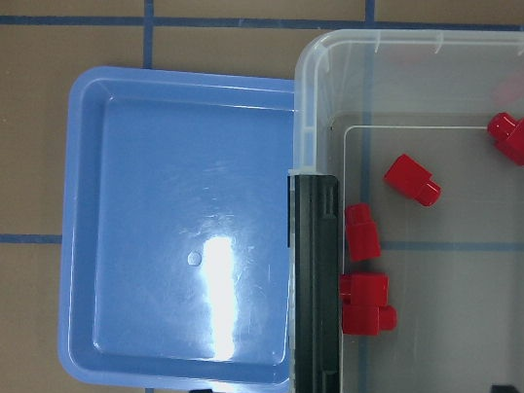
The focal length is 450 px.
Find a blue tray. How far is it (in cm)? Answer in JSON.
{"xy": [173, 263], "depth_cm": 50.0}
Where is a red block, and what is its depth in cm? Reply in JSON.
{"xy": [407, 177], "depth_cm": 46.3}
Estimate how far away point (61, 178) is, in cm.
49.6
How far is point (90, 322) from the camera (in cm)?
49.8
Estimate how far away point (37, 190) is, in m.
0.497
